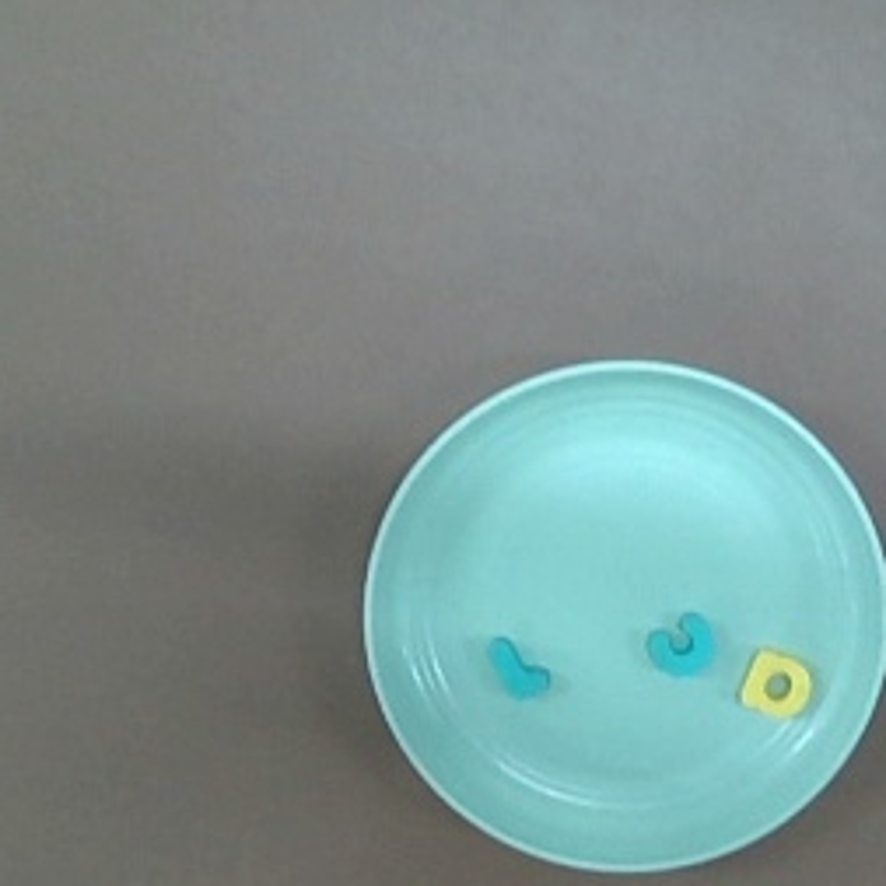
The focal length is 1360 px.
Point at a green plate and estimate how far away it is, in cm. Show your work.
Location: (621, 499)
Opposite edges: (444, 434), (811, 800)
Apparent span = sqrt((811 - 444)**2 + (800 - 434)**2) = 518 px
Real span ~ 19.8 cm
Depth = focal length * real span / apparent span = 1360 * 19.8 / 518 = 52.0 cm
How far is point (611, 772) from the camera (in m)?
0.542
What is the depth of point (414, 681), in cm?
52.5
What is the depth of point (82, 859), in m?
0.557
